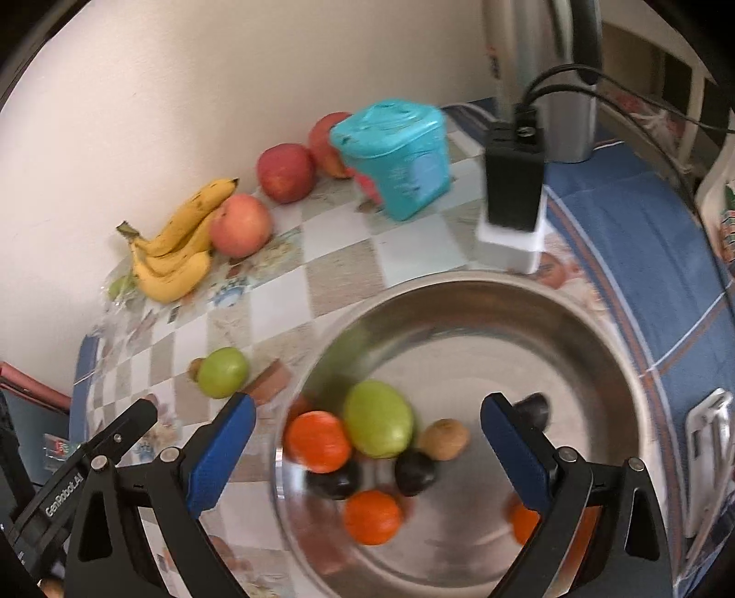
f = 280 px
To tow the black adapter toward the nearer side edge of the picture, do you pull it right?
Yes
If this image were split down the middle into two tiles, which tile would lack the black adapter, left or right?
Left
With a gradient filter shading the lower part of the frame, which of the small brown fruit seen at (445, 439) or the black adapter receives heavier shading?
The small brown fruit
